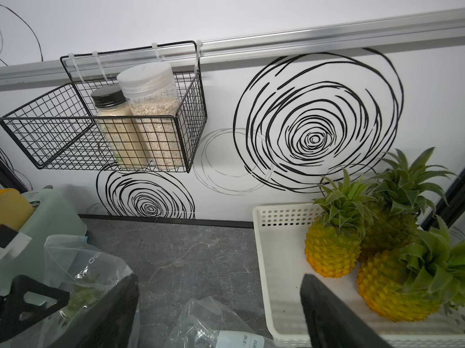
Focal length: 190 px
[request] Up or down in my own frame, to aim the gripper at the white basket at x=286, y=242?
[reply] Down.
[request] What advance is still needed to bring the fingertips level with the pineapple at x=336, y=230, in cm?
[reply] Around 21.9 centimetres.
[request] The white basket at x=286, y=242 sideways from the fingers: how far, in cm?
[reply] Right 16.6 centimetres.
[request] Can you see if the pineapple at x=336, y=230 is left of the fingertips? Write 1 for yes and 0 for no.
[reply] 0
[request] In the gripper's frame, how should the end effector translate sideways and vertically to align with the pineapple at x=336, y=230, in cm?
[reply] Right 21.6 centimetres, down 16.3 centimetres.
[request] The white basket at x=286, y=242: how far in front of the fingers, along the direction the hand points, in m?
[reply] Around 0.307 metres.
